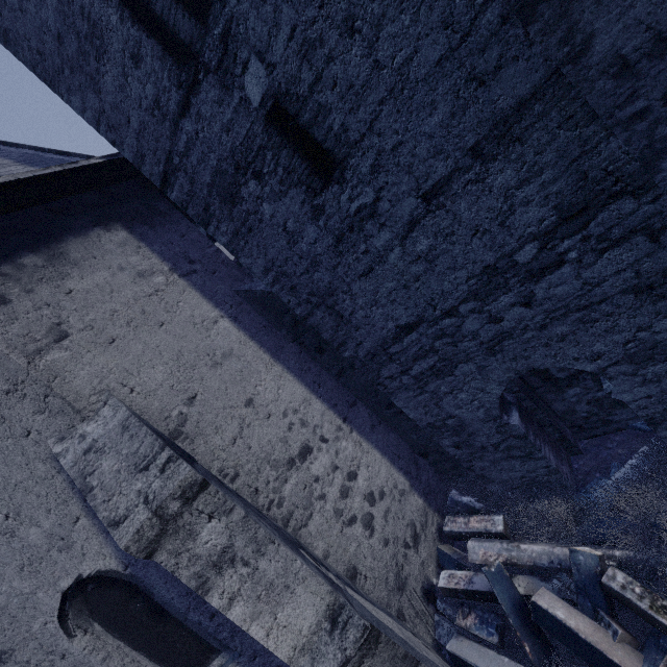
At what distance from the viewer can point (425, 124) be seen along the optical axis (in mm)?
2762

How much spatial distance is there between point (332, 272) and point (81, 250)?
305cm

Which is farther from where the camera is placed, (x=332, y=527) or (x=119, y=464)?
(x=332, y=527)

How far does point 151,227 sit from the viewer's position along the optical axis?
4773 millimetres

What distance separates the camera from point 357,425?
5262mm

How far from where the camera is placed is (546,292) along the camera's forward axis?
3150 mm

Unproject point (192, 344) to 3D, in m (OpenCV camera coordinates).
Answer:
(-1.81, 0.14, 4.28)

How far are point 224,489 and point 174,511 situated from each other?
599mm

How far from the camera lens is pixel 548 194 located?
8.91 ft

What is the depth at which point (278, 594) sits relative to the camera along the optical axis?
2.75 metres

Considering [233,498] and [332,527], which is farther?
[332,527]

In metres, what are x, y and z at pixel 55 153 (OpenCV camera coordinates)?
(-4.17, -2.70, 5.00)

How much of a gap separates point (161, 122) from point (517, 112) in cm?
353

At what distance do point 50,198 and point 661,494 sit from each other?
7.55 meters

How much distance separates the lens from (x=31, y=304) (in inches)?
136

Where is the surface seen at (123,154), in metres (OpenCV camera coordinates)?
(-2.58, -2.19, 4.09)

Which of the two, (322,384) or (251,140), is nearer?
(251,140)

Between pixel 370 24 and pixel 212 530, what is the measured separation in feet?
13.6

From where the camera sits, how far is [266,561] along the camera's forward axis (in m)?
2.77

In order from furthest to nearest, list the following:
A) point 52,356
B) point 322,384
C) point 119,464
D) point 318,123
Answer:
point 322,384 → point 52,356 → point 318,123 → point 119,464

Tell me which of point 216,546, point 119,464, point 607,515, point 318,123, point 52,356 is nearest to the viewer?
point 216,546

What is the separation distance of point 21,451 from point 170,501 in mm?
1934

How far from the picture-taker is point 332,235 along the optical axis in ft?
12.0
